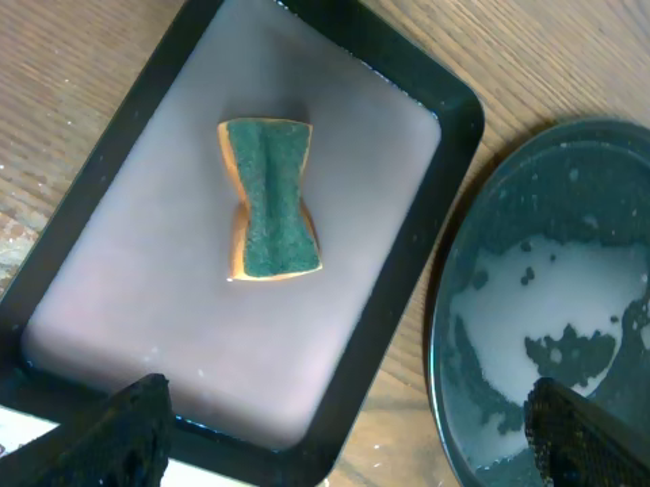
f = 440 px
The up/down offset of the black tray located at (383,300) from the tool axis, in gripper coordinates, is 8.7 cm down.
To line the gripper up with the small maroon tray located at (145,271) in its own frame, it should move 11.4 cm left and 5.0 cm down.
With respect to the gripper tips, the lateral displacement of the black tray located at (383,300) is 2.2 cm right.
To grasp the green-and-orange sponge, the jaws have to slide left.
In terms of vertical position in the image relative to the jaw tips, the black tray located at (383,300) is further up.
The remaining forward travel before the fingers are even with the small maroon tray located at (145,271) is 14.4 cm.
